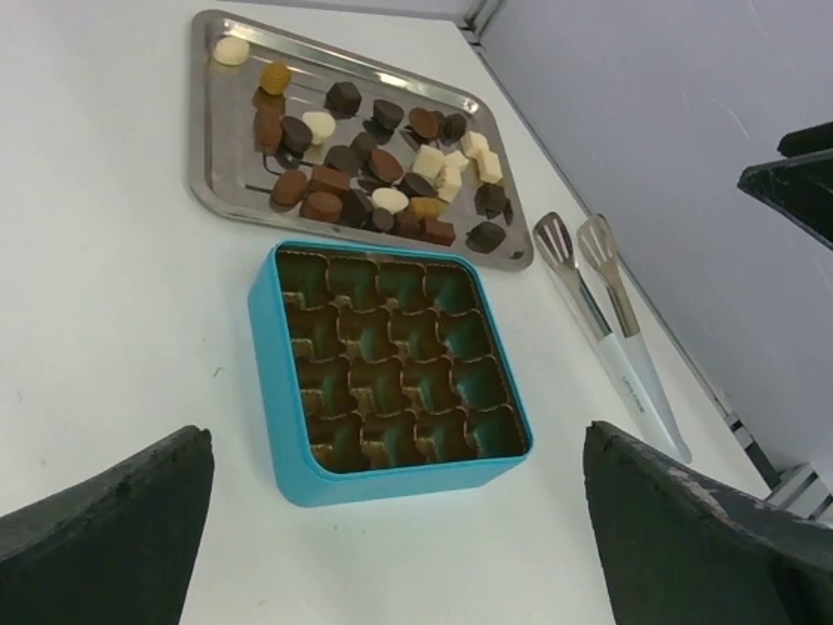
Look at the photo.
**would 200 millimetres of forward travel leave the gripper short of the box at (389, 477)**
no

